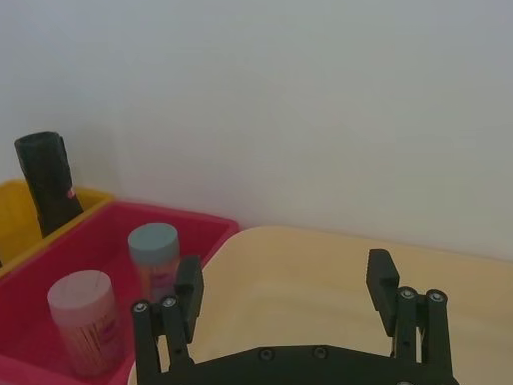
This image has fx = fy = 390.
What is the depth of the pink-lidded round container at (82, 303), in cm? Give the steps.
True span ≈ 9.0 cm
Opposite edges: (74, 272), (100, 373)
Span in the image = √((100 − 74)² + (373 − 272)²) = 104 px
Distance = focal length × true span ÷ span in the image = 390 × 9.0 ÷ 104 = 33.8 cm
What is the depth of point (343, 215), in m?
0.418
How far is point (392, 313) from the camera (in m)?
0.146
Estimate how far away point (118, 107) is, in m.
0.455
